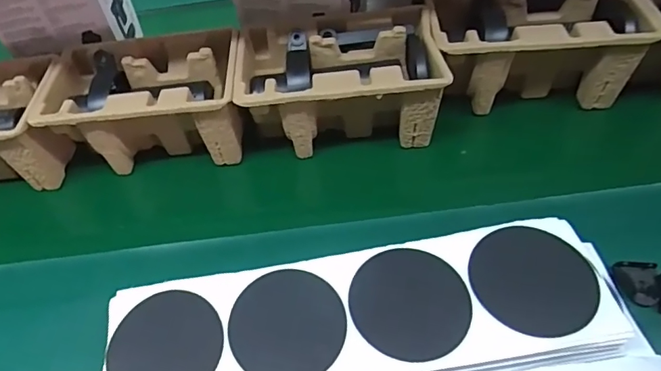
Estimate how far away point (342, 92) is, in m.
0.509
